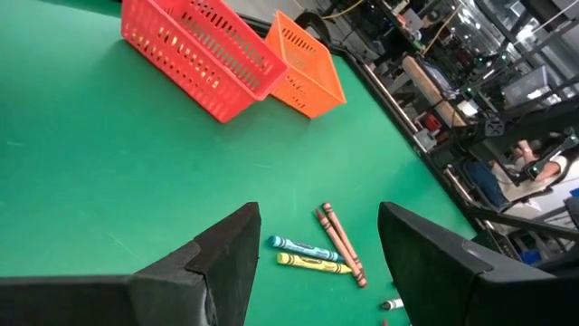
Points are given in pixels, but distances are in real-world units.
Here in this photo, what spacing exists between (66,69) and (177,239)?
148 mm

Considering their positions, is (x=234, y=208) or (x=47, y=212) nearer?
(x=47, y=212)

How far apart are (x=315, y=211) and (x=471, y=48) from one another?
12.620ft

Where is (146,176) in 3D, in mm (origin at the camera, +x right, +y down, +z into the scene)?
(-102, 8, 205)

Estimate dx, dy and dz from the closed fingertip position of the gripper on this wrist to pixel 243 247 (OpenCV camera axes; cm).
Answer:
(-2.4, 0.4, -2.6)

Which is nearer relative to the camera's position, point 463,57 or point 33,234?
point 33,234

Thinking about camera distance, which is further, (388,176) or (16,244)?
(388,176)

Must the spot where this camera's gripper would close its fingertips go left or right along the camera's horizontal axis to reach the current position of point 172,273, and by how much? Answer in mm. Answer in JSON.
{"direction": "left", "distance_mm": 34}

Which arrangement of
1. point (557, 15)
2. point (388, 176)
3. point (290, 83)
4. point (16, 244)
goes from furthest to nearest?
point (557, 15), point (388, 176), point (290, 83), point (16, 244)

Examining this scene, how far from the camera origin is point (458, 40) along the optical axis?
3328 mm

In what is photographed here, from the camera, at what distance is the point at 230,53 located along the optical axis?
0.338m

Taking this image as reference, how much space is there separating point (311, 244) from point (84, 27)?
0.272 m

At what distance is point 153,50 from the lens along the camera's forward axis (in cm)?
26.1

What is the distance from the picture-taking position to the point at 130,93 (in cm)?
23.6

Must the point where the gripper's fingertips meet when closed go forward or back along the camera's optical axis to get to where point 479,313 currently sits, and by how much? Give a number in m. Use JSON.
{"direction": "back", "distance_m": 0.053}

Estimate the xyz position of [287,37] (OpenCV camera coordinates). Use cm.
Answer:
(-0.7, -19.9, 45.6)

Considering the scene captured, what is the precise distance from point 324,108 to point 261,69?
10.7cm

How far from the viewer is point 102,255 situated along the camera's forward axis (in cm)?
16.1

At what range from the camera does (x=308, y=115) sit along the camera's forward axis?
1.360 feet

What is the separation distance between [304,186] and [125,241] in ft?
0.621

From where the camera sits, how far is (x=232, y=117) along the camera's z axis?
308 millimetres

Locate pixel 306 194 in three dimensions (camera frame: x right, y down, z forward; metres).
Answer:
(0.016, 0.031, 0.318)

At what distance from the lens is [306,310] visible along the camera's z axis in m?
0.233

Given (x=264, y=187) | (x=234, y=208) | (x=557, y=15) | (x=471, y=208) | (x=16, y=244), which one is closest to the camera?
(x=16, y=244)

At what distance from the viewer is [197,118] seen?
0.893ft

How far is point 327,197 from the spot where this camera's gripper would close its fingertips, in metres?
0.236

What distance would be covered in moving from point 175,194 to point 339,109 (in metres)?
0.376
